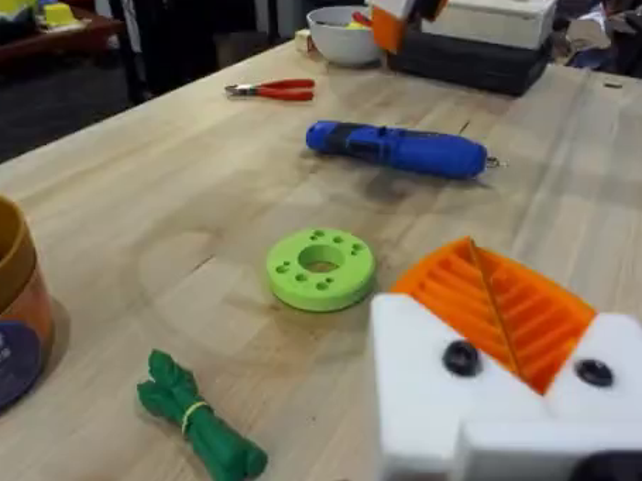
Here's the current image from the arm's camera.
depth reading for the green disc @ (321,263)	44.3 centimetres
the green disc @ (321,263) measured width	8.6 centimetres
